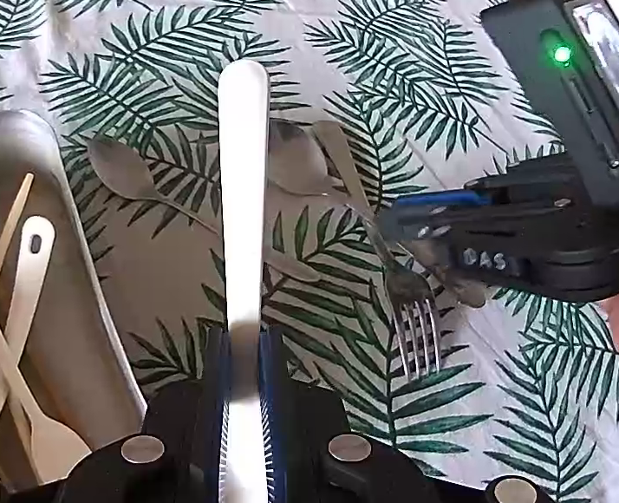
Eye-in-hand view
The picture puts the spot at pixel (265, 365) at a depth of 4.3 inches.
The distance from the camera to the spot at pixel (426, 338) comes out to 11.1 inches.
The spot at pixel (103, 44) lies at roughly 13.5 inches from the camera.
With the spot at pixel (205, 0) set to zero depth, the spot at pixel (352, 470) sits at -12.6 inches.
